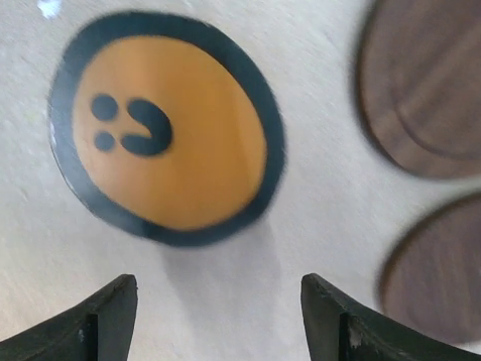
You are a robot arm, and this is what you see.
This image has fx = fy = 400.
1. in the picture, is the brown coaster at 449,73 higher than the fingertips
yes
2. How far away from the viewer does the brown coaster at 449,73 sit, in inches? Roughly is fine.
5 inches
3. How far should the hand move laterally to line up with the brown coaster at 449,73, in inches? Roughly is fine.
3 inches right
